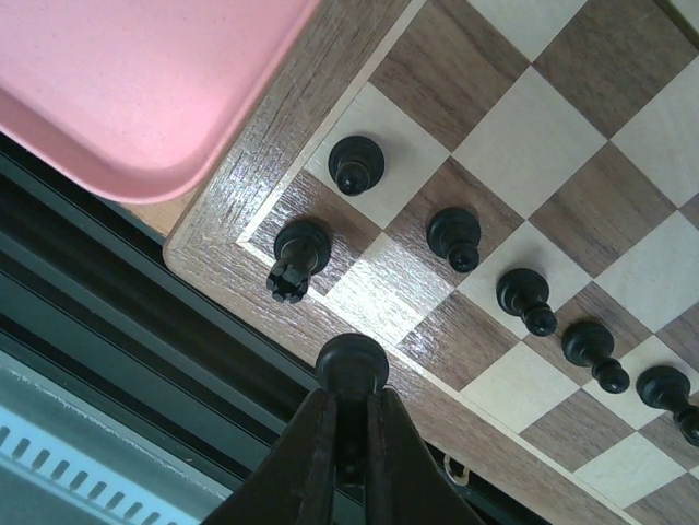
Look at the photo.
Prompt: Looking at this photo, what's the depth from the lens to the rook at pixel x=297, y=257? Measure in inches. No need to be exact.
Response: I'd say 5 inches.

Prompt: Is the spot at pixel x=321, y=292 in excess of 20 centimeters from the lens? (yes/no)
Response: no

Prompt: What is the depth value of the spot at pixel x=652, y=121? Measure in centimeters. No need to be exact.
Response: Maybe 11 centimeters.

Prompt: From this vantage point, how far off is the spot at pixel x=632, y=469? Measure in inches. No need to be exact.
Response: About 6 inches.

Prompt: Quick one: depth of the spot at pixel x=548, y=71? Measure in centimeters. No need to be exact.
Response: That's 11 centimeters.

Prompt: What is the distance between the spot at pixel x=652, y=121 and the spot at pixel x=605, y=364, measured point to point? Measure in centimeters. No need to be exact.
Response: Best guess: 7 centimeters.

